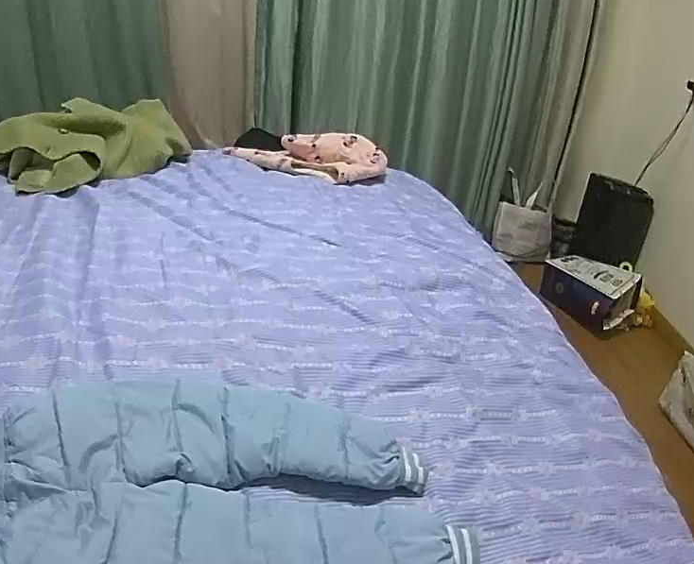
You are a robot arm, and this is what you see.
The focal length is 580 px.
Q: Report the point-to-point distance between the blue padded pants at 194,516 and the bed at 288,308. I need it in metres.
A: It comes to 0.458 metres.
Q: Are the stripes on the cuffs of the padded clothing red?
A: No, they are white.
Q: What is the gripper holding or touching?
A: Nothing; no gripper is visible.
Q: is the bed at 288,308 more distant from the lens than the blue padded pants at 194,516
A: Yes.
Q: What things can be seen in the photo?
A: A bed, padded blue clothing, a green garment, a pink patterned garment, curtains, bags, a dark box and a black case-like object are in view.
